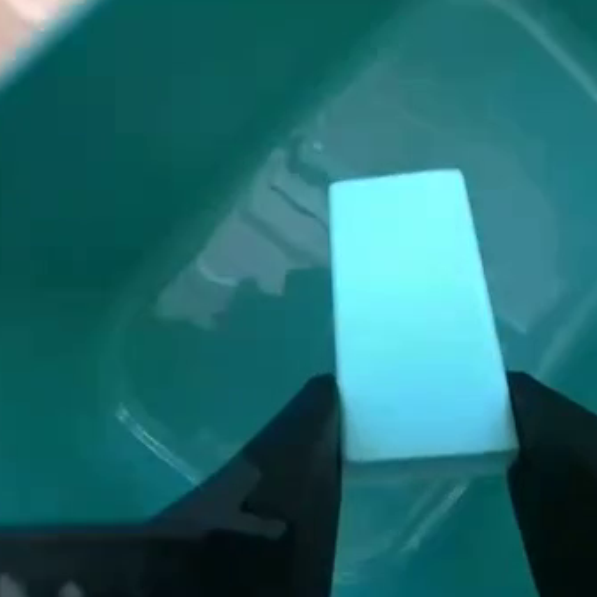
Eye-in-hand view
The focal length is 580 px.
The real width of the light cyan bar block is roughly 1.1 in.
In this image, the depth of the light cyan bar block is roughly 4.1 in.
